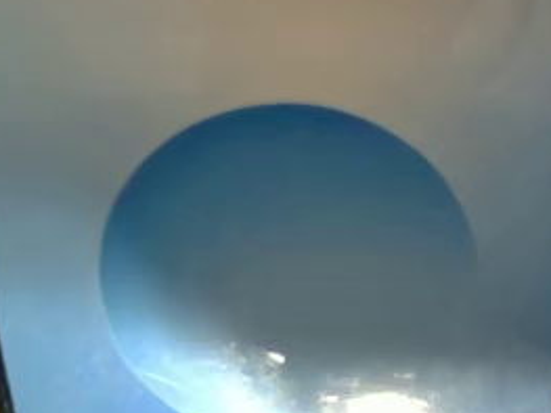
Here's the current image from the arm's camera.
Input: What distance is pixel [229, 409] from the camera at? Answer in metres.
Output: About 0.085 metres from the camera.
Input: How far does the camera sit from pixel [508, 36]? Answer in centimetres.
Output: It's 6.7 centimetres away.
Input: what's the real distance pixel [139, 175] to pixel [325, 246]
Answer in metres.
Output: That's roughly 0.022 metres.
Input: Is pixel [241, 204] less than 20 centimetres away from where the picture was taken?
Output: Yes.
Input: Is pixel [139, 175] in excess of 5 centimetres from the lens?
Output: Yes.
